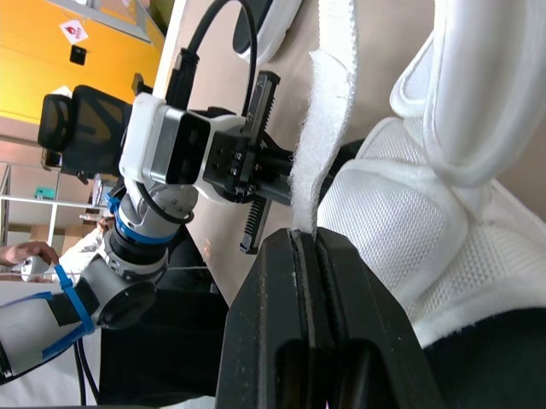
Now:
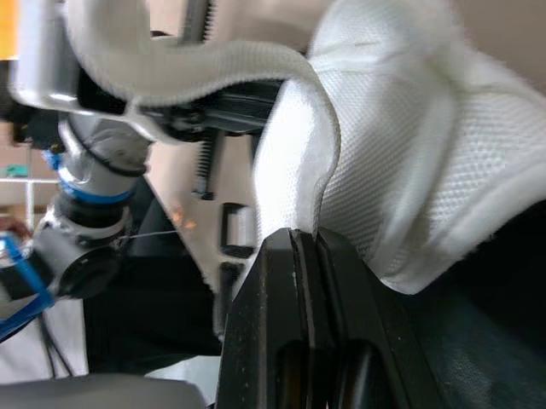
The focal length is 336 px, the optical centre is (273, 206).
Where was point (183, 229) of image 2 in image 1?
[220, 275]
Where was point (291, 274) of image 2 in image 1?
on the gripper
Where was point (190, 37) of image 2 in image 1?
[261, 128]
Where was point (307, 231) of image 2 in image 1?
on the gripper
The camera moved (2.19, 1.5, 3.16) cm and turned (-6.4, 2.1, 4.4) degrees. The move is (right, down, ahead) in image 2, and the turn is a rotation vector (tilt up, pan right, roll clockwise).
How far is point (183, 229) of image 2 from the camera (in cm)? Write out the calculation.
In image 1: (220, 275)
Lens distortion: small
Corrected for the turn = (220, 275) rotated by (6.4, -2.1, -4.4) degrees = (212, 241)
Disparity in x = 212 - 183 = 29 px
Pixels from centre = 212 - 273 = -61 px
Depth = (focal length × move right - pixels from centre × move ahead) / disparity = (336 × 2.19 - (-61) × 3.16) / 29 = (735.84 - (-192.76)) / 29 = 928.6 / 29 = 32.0 cm
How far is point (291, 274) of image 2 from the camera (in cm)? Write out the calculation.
In image 1: it moves with the camera, so can't triangulate
Depth by eye ≈ 6.6 cm
